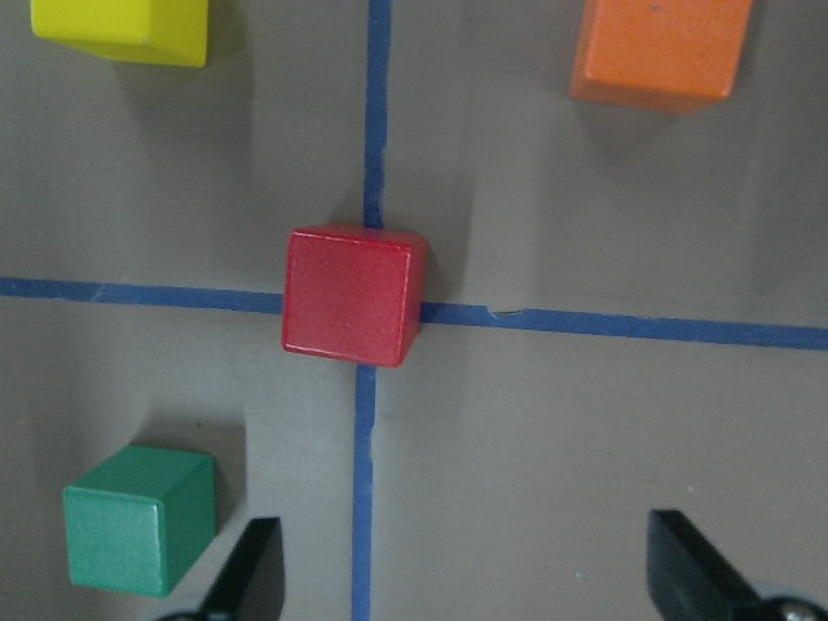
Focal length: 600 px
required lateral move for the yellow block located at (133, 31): left
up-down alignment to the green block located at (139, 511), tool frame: down by 0.04 m
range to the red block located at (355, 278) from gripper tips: 0.11 m
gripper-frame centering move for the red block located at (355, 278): left by 0.04 m / up by 0.06 m
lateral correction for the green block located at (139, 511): left
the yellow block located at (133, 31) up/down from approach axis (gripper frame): up by 0.15 m
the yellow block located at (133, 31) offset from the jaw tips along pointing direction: 0.08 m
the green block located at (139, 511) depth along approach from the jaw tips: 0.10 m
